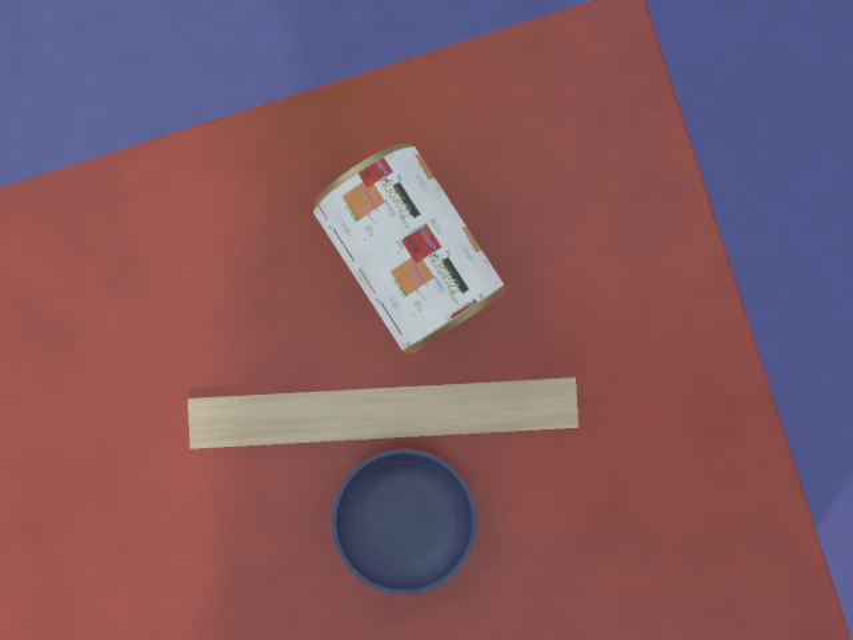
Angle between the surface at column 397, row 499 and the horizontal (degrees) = 0
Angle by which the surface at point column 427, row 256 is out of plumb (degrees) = 82
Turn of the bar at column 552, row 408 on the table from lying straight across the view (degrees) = 3
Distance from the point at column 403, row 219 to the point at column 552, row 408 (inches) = 6
